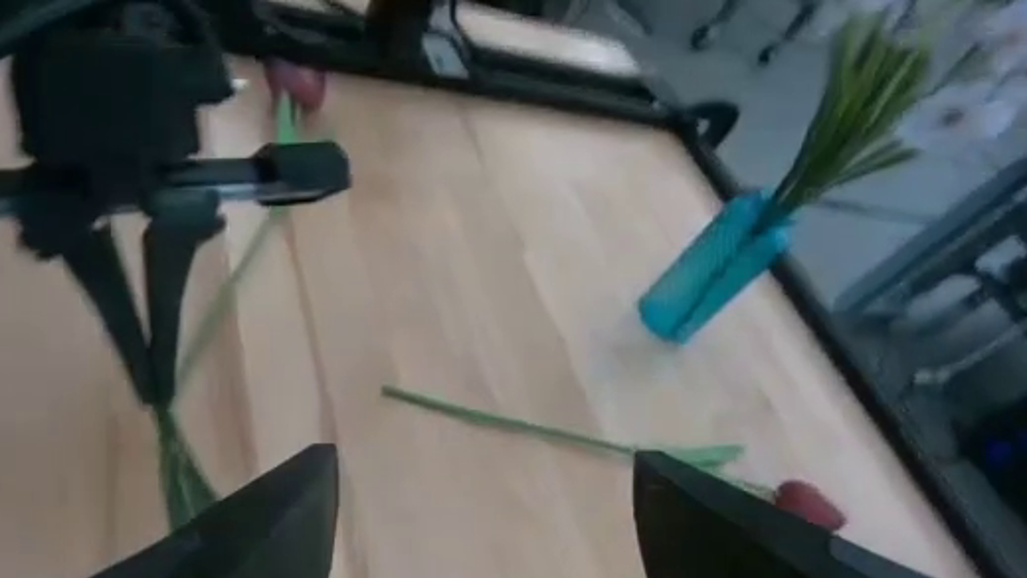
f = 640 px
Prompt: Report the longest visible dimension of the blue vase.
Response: 110 millimeters.

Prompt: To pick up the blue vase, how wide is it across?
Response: 50 millimeters.

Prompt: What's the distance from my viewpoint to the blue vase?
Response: 462 millimeters.

